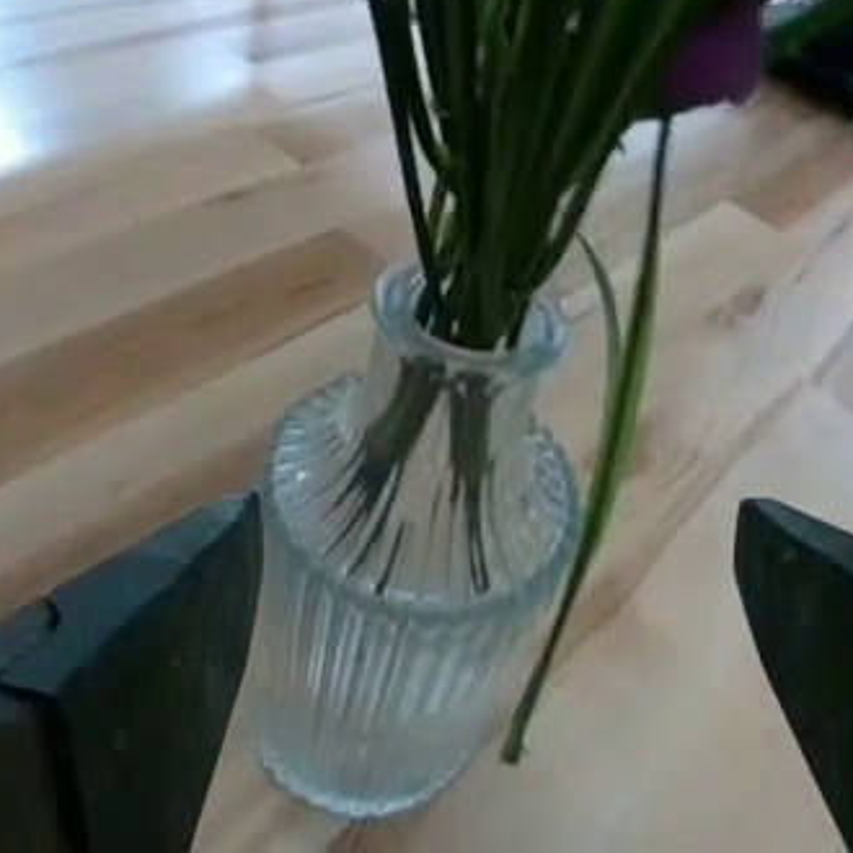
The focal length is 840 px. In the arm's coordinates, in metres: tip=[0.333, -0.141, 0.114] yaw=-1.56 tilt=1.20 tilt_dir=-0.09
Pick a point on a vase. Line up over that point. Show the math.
Vase: at (420, 492)
Going straight down, the gripper lands at: (352, 850)
Gap right in the image ≈ -0.008 m (measured in the arm's xy plane; from this camera angle, the point appears right of the landing spot)
Gap up in the image ≈ 0.021 m
Image right, in the arm's axes = (cos(yaw), sin(yaw)) = (cos(-1.56), sin(-1.56)) = (0.011, -1.000)
Image up, in the arm's axes = (-sin(yaw), cos(yaw)) = (1.000, 0.011)
Move = gap right × image right + gap up × image up = -0.008 × (0.011, -1.000) + 0.021 × (1.000, 0.011) = (0.021, 0.008) m
Target = tip + move = (0.333, -0.141) + (0.021, 0.008) = (0.354, -0.133) m
Distance to move = √(0.021² + 0.008²) = 0.022 m
Lined up before the move (within 0.02 m)? 0.022 ≥ 0.02, so no
